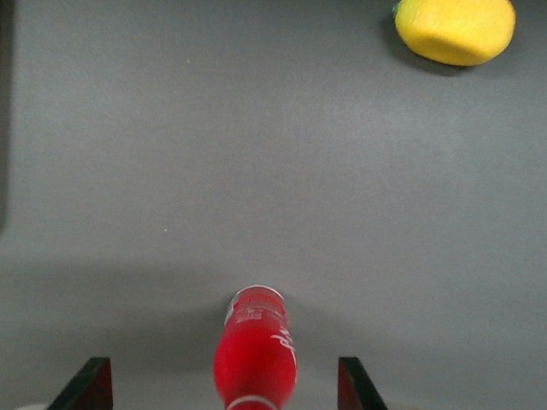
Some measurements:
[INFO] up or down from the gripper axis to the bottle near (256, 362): down
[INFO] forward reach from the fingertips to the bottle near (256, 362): 0.060 metres
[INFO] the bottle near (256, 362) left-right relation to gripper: right
